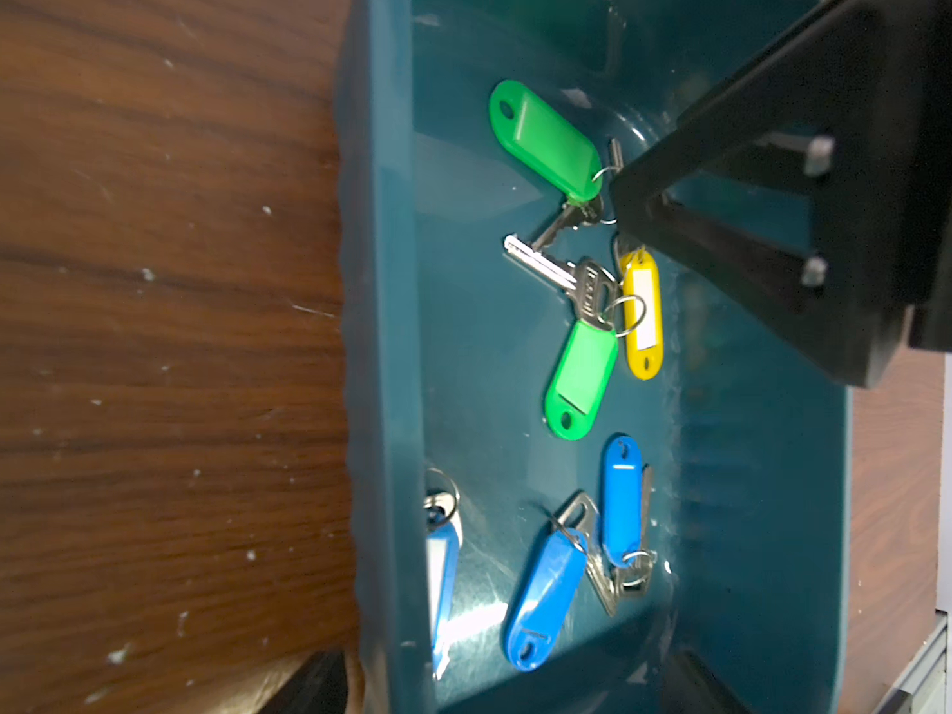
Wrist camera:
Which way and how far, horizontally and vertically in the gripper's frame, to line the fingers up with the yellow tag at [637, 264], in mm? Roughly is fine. 59 millimeters right, 56 millimeters up.
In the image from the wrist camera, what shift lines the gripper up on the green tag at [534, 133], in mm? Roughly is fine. 14 millimeters right, 99 millimeters up.
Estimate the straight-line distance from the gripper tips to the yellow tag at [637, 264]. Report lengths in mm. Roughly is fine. 144 millimeters.
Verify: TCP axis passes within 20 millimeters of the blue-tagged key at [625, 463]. No.
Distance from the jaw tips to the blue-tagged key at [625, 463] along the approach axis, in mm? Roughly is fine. 84 millimeters.
